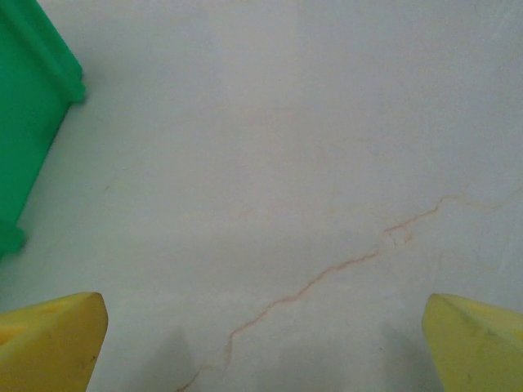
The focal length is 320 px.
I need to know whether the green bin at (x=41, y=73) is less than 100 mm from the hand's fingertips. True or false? false
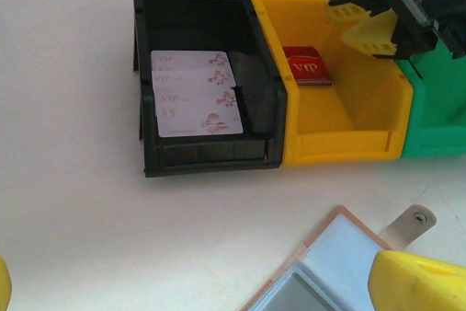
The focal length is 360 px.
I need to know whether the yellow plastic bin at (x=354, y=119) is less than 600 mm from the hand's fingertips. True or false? true
